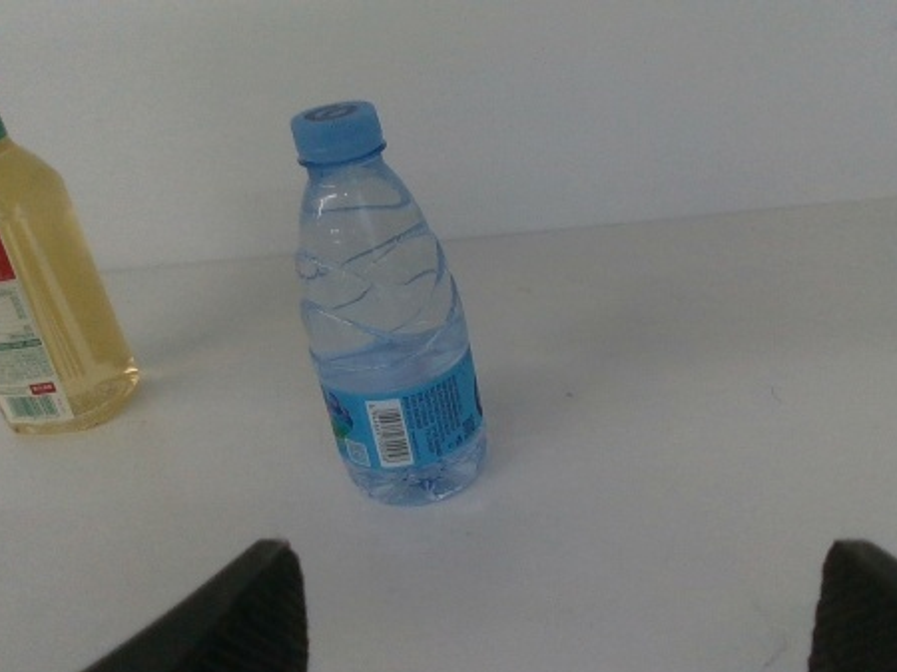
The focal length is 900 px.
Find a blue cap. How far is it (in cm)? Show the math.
Location: (335, 128)
Endpoints: (295, 143), (378, 122)
Size in the image = √((378 - 295)² + (143 - 122)²) = 86 px
Actual size ≈ 3.0 cm
Distance = focal length × actual size / size in the image = 900 × 3.0 / 86 = 31.4 cm
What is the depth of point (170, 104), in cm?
61.1
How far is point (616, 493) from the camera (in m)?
0.384
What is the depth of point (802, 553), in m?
0.341
